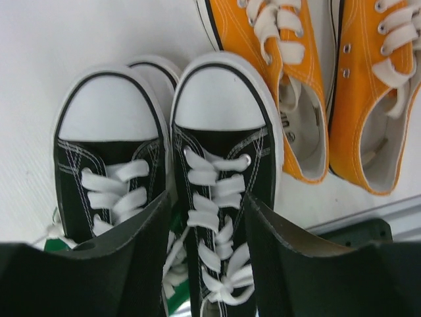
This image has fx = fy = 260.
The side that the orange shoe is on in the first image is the right.
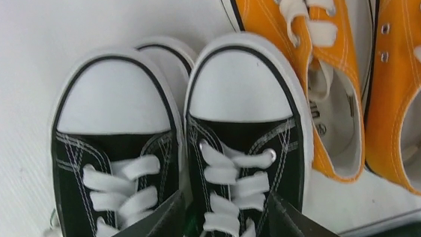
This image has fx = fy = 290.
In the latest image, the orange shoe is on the right.
